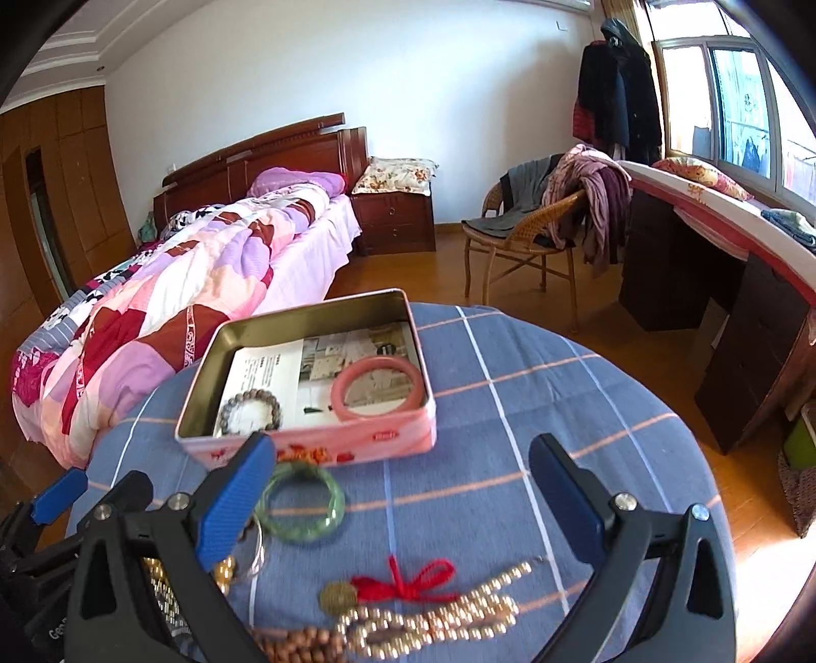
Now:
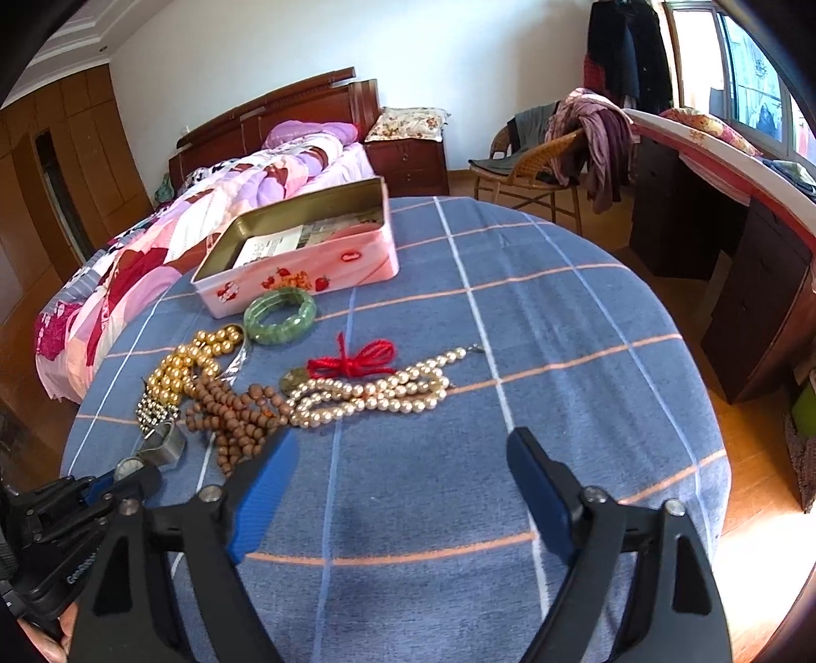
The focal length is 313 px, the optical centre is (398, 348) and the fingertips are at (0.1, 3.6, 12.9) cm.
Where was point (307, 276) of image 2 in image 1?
[327, 451]
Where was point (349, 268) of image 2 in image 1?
[381, 445]
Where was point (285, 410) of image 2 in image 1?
[337, 640]
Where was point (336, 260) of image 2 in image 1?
[367, 438]
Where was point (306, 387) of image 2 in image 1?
[357, 614]
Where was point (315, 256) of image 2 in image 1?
[341, 434]
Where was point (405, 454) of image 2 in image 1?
out of view
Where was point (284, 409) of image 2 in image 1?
[336, 640]
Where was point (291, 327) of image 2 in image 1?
[320, 531]
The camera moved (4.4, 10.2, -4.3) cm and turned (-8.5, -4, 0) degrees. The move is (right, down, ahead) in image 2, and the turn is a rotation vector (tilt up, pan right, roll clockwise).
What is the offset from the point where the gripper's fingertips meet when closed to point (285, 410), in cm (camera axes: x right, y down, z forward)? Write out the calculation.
In image 1: (337, 640)
Lens distortion: too large to triangulate
Estimated depth: about 17.5 cm
Right of the camera: about -6.7 cm
Down from the camera: about 3.7 cm
From the fingertips = (right, down, depth) - fingertips = (-6.7, 3.7, 17.5) - (0.1, 3.6, 12.9) = (-6.8, 0.1, 4.6) cm
Between the fingers? no
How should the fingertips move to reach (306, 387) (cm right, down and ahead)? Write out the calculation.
In image 1: (357, 614)
Lens distortion: too large to triangulate
Estimated depth: about 18.8 cm
Right of the camera: about -5.7 cm
Down from the camera: about 2.5 cm
From the fingertips = (right, down, depth) - fingertips = (-5.7, 2.5, 18.8) - (0.1, 3.6, 12.9) = (-5.8, -1.1, 5.9) cm
Between the fingers? no
